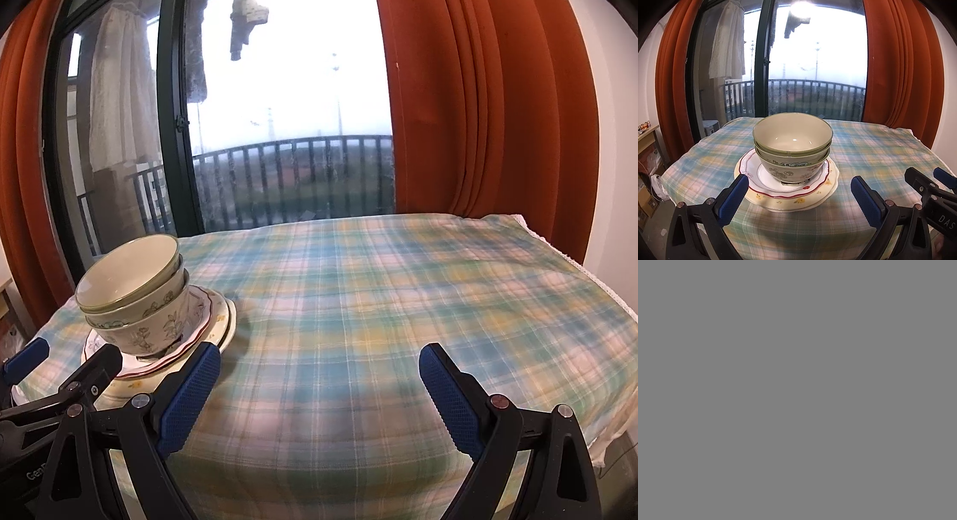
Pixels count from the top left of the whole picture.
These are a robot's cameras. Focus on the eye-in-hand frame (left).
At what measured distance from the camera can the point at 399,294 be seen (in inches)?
14.22

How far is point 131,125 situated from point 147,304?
1455 mm

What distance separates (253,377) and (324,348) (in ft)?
0.27

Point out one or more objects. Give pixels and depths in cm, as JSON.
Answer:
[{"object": "plaid cloth", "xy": [386, 288], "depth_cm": 38.0}]

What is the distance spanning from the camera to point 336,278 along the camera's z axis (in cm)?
41.8

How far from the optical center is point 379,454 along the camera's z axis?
159 mm

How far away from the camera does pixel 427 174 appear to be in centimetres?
63.5

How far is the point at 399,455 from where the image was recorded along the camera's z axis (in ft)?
0.51

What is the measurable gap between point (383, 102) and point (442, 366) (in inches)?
31.85

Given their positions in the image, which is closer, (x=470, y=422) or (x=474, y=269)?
(x=470, y=422)

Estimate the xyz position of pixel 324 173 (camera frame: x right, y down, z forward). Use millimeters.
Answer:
(17, -272, 802)

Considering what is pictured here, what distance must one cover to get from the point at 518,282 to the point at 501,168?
39.3 centimetres

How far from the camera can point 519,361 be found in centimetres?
21.5

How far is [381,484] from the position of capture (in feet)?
0.45

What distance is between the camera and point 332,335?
296 millimetres

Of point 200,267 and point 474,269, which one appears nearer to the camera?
point 474,269

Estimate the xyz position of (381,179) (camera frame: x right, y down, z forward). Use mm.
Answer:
(196, -259, 800)

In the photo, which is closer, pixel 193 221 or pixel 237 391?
pixel 237 391
